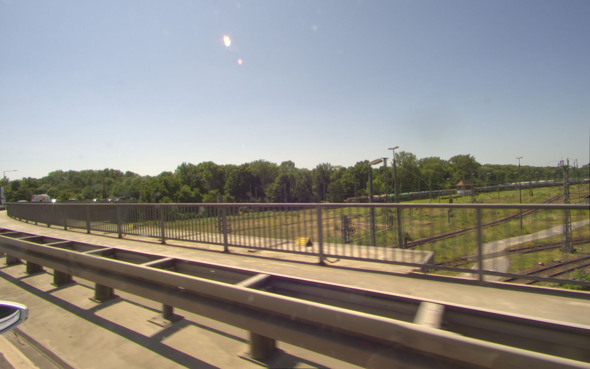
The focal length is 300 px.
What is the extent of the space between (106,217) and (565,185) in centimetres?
4899

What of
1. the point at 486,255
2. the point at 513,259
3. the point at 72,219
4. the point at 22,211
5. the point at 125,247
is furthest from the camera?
the point at 486,255

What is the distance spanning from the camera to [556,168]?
3787 centimetres

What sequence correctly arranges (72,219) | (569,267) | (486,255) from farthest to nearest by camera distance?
(486,255) > (569,267) > (72,219)

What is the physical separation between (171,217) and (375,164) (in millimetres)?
10357

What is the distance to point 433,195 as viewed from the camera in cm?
5107

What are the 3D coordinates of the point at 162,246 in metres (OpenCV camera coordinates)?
(-3.36, 1.37, 7.61)

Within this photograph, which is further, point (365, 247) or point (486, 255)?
point (365, 247)

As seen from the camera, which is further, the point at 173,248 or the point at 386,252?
the point at 386,252

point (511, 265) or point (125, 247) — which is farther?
point (511, 265)

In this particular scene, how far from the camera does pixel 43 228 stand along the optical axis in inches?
524

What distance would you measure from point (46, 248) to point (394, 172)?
86.4 feet

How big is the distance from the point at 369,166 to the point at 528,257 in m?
34.1

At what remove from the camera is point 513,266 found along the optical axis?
3319cm

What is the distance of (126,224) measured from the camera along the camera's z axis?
8.95m

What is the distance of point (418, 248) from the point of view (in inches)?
1571

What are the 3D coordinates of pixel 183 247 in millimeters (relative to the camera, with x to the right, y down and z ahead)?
(-2741, 1346, 7425)

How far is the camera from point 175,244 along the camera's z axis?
7946 millimetres

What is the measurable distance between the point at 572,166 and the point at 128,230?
49477mm

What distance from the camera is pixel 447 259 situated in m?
37.8

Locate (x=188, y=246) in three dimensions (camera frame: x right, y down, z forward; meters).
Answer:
(-2.66, 1.35, 7.49)

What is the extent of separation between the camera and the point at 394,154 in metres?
27.5

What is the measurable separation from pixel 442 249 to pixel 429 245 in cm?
239
